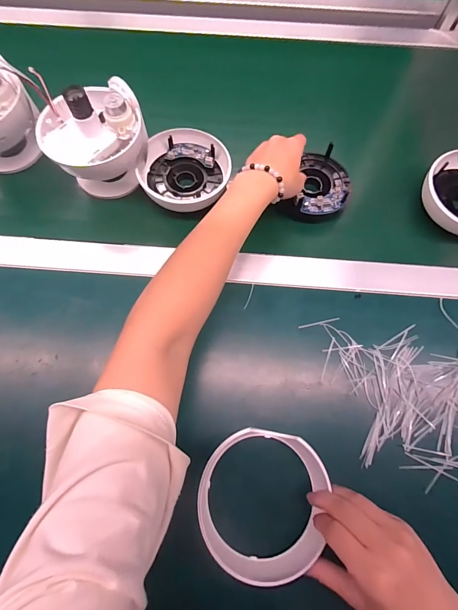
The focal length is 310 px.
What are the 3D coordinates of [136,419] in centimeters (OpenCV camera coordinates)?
(-5.6, 7.0, 18.8)

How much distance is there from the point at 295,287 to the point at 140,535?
28.4 cm

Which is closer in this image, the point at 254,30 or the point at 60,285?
the point at 60,285

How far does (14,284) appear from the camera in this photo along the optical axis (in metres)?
0.367

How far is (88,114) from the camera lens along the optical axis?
1.119 feet

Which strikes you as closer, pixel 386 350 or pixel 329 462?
pixel 329 462

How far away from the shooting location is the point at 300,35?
671 mm

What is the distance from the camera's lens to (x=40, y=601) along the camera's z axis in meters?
0.133

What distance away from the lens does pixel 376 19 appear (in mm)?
586

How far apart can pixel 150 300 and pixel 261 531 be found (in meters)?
0.243

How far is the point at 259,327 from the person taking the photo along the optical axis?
14.10 inches

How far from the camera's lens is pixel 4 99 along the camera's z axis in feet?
1.205

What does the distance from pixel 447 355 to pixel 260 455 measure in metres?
0.239

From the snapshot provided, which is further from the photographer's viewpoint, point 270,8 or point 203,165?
point 270,8

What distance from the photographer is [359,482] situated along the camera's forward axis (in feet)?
1.016

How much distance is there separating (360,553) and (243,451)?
137 mm

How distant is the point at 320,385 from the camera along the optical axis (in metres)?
0.340

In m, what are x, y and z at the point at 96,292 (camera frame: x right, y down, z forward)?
(-0.164, -0.015, 0.381)

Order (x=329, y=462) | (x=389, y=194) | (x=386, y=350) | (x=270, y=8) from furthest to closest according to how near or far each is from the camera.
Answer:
1. (x=389, y=194)
2. (x=270, y=8)
3. (x=386, y=350)
4. (x=329, y=462)

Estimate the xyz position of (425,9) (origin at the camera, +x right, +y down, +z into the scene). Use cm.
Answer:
(34.6, -52.0, 54.2)

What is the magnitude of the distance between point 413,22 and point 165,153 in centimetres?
54.0

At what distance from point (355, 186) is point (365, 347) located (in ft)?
2.139

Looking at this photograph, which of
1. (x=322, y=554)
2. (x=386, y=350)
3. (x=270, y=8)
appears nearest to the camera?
(x=322, y=554)
